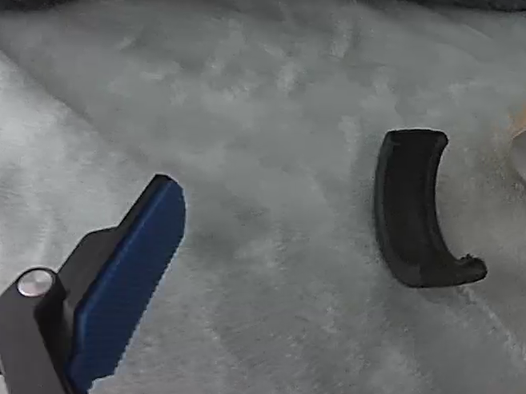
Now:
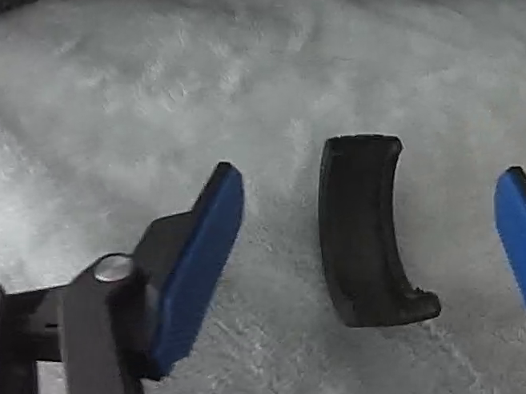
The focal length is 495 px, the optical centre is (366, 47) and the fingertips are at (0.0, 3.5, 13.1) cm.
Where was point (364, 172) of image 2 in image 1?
[413, 161]
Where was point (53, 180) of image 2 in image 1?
[134, 164]
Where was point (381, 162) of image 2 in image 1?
[428, 154]
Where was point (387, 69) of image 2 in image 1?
[421, 76]
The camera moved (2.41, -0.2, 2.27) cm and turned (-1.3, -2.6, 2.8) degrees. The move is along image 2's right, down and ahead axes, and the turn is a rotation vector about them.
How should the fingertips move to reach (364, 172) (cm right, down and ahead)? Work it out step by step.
Match in image 1: (413, 161)
Lens distortion: small
Corrected for the turn = (413, 161) rotated by (1.3, 2.6, -2.8) degrees = (441, 147)
Disparity in x = 441 − 364 = 77 px
Pixels from centre = 441 − 366 = 75 px
Depth = (focal length × move right − pixels from centre × move ahead) ÷ disparity = (495 × 2.41 − 75 × 2.27) ÷ 77 = (1192.95 − 170.25) ÷ 77 = 1022.7 ÷ 77 = 13.3 cm
Right of the camera = (x − centre x) × depth ÷ focal length = (364 − 366) × 13.3 ÷ 495 = -0.1 cm
Down from the camera = (y − centre y) × depth ÷ focal length = (172 − 47) × 13.3 ÷ 495 = 3.4 cm
Offset = (right, down, depth) − fingertips = (-0.1, 3.4, 13.3) − (0.0, 3.5, 13.1) = (-0.1, -0.1, 0.2) cm
Between the fingers? yes
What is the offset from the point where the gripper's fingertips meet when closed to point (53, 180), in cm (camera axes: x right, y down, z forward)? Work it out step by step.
Match in image 1: (134, 164)
Lens distortion: too large to triangulate
Depth ≈ 11.1 cm
Right of the camera ≈ -8.5 cm
Down from the camera ≈ 3.6 cm
Offset = (right, down, depth) − fingertips = (-8.5, 3.6, 11.1) − (0.0, 3.5, 13.1) = (-8.5, 0.1, -2.0) cm
Between the fingers? no
